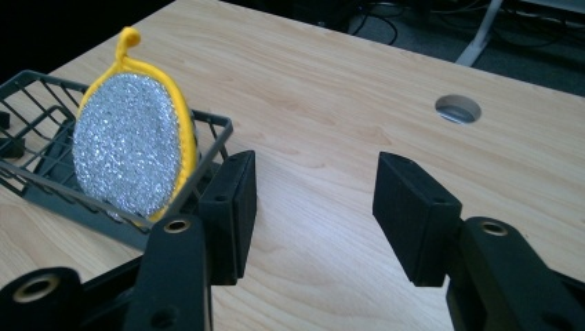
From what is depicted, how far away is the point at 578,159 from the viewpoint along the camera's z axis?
29.3cm

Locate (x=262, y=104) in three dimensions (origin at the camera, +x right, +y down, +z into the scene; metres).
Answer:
(-0.037, -0.077, 0.380)

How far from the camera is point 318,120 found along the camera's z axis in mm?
354

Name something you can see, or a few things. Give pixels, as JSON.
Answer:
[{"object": "dark wire basket", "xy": [42, 148]}]

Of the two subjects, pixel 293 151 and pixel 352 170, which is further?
pixel 293 151

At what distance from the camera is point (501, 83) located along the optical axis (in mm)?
367

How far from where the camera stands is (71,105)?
41.2 centimetres

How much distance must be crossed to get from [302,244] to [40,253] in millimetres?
246

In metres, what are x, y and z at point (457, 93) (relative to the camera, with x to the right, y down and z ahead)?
(0.202, -0.088, 0.364)

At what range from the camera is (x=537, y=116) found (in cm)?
33.0

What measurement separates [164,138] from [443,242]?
0.631 ft

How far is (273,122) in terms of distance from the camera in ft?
1.178

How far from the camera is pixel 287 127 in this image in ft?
1.151

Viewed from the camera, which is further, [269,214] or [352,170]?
[352,170]

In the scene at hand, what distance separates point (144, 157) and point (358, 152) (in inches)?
8.09

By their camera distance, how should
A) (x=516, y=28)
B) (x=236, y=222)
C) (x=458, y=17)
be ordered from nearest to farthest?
(x=236, y=222), (x=516, y=28), (x=458, y=17)

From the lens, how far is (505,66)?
1367 mm

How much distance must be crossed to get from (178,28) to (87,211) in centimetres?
36.6
